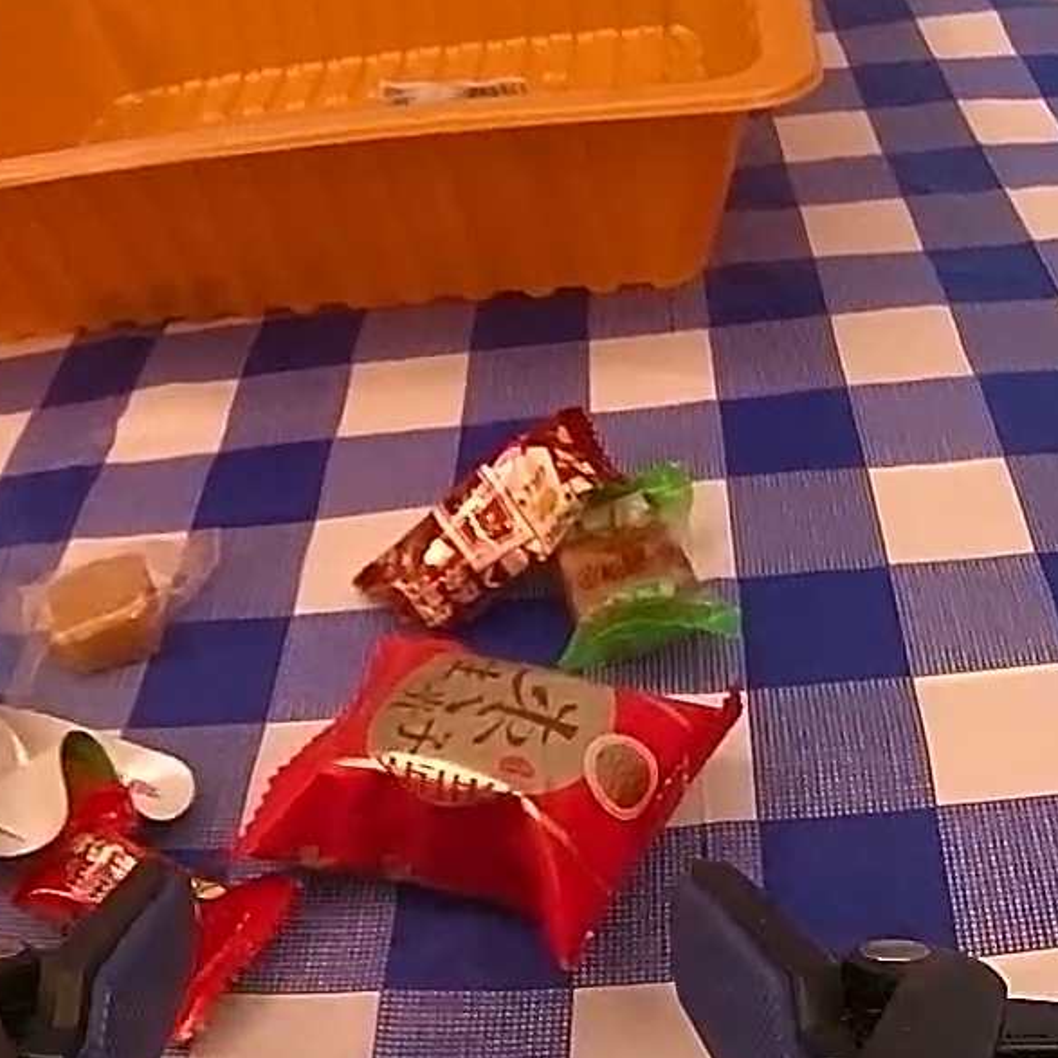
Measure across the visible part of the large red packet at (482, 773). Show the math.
Actual span ~ 5.1 cm
Endpoints: (332, 722), (658, 833)
Span in pixels = sqrt((658 - 332)**2 + (833 - 722)**2) = 344 px
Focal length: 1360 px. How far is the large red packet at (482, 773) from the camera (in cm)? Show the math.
Distance = focal length * actual span / span in pixels = 1360 * 5.1 / 344 = 20.2 cm
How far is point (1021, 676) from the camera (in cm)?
21.1
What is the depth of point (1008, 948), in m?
0.17
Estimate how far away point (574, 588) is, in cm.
23.1
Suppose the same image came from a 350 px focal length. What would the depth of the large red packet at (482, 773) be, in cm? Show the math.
Distance = focal length * actual span / span in pixels = 350 * 5.1 / 344 = 5.2 cm
